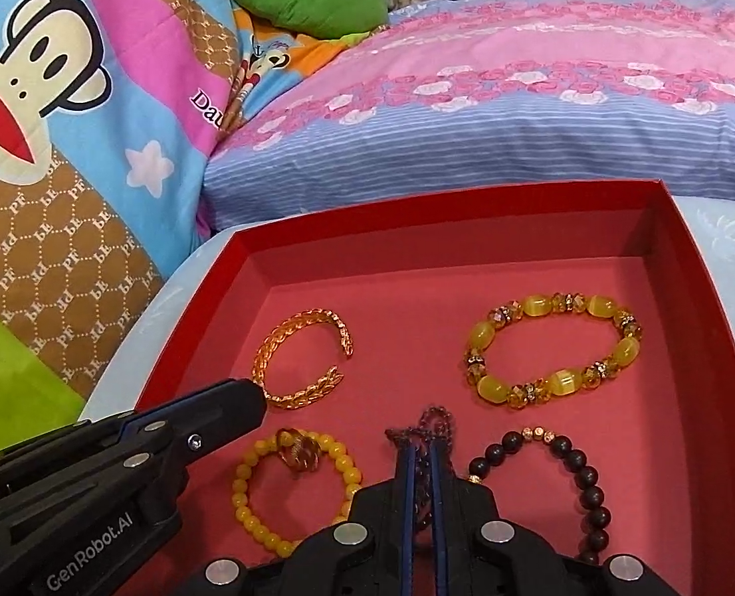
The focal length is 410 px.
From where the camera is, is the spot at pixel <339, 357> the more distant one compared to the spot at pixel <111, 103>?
no
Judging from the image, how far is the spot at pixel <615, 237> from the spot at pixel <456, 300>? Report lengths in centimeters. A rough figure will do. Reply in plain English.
The spot at pixel <615, 237> and the spot at pixel <456, 300> sit about 9cm from each other.
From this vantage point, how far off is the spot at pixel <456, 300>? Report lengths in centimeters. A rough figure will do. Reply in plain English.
The distance between the lens and the spot at pixel <456, 300> is 21cm.
